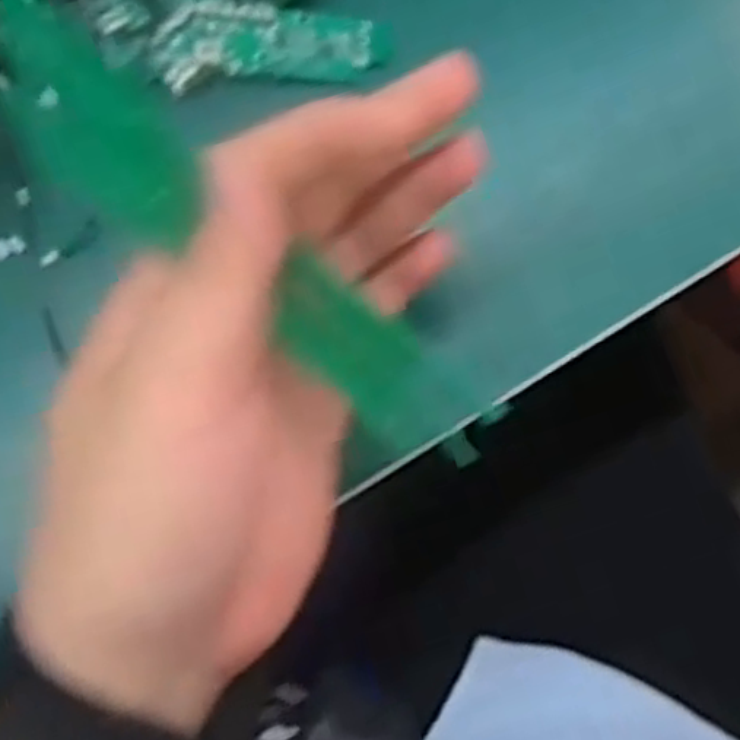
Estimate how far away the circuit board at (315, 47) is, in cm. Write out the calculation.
Edge pixels: (223, 40), (387, 54)
Physical size ~ 5.8 cm
Size in pixels = sqrt((387 - 223)**2 + (54 - 40)**2) = 165 px
Focal length ~ 1010 px
Depth = focal length * physical size / size in pixels = 1010 * 5.8 / 165 = 35.5 cm
